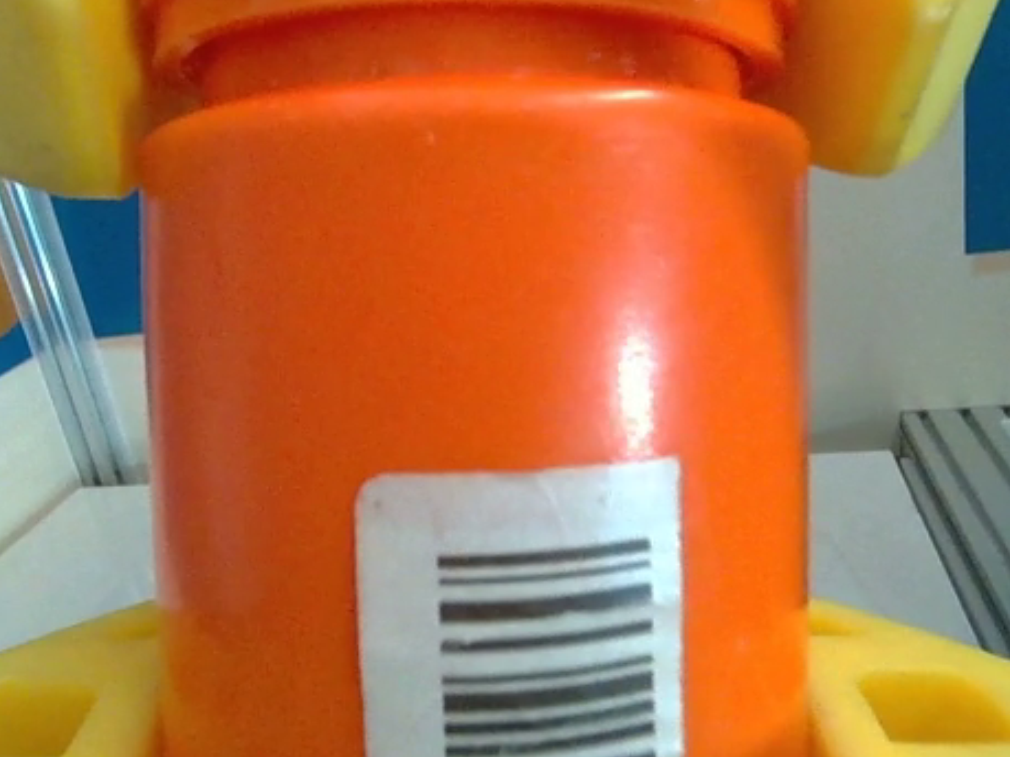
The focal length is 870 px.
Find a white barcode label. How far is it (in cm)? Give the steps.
Location: (524, 652)
Edge pixels: (362, 652), (681, 648)
Span in pixels = √((681 − 362)² + (652 − 648)²) = 319 px
Actual span ≈ 2.0 cm
Distance = focal length × actual span ÷ span in pixels = 870 × 2.0 ÷ 319 = 5.5 cm
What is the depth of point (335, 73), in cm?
5.2
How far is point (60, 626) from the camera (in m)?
0.60
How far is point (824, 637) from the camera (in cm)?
7.4
